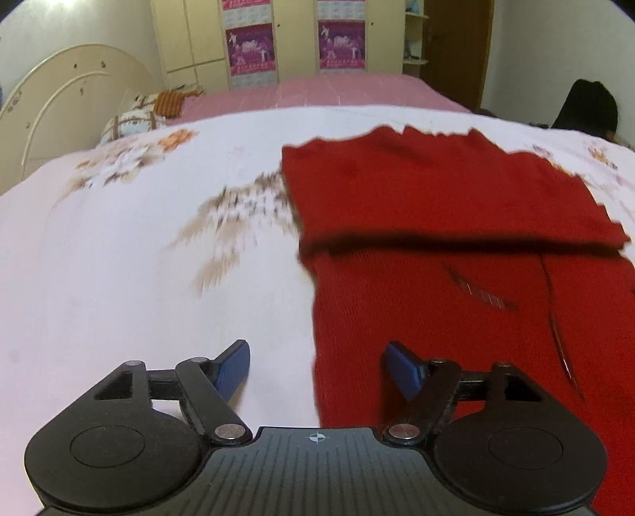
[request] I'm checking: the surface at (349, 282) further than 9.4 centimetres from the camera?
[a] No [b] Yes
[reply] b
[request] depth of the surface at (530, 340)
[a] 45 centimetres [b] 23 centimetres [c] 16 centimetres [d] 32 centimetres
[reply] c
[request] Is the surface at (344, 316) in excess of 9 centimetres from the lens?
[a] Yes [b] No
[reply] a
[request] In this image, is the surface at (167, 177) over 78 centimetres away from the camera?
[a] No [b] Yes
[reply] a
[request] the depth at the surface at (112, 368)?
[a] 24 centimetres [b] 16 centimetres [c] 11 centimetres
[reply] b
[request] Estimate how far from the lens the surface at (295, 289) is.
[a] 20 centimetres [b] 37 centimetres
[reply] a
